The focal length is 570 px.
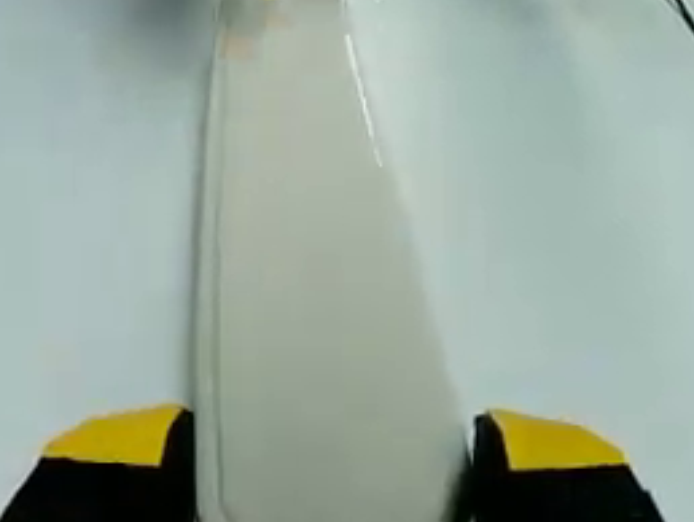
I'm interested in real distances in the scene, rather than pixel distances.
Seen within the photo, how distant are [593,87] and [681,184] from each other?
0.289 feet

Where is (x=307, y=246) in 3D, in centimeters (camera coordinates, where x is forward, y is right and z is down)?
(14.7, -1.0, -0.4)

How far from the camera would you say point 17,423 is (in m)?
0.127

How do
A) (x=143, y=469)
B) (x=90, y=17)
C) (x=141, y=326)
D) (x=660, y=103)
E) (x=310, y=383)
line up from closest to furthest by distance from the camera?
(x=143, y=469)
(x=310, y=383)
(x=141, y=326)
(x=90, y=17)
(x=660, y=103)

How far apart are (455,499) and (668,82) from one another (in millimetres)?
356

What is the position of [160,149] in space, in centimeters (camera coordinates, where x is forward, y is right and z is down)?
(20.5, -7.1, -4.1)

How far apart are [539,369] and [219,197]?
0.359ft

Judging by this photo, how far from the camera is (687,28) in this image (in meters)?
0.449

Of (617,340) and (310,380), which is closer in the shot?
(310,380)

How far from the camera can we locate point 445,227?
0.672 ft

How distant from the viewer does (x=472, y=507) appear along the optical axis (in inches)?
4.32

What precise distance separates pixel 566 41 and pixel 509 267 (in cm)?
23.2

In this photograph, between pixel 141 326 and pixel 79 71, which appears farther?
pixel 79 71

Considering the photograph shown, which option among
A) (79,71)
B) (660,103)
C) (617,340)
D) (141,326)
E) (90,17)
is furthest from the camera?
(660,103)

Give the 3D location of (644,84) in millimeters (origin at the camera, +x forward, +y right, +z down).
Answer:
(331, 201, -110)

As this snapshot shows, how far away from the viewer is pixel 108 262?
167 mm

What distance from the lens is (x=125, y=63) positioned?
23.9cm

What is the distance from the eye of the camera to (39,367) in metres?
0.139

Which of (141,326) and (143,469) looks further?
(141,326)

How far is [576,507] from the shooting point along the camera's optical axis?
0.270ft

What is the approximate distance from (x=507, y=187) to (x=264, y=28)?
118 millimetres

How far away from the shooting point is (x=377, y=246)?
5.95 inches

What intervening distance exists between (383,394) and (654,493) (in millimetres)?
97
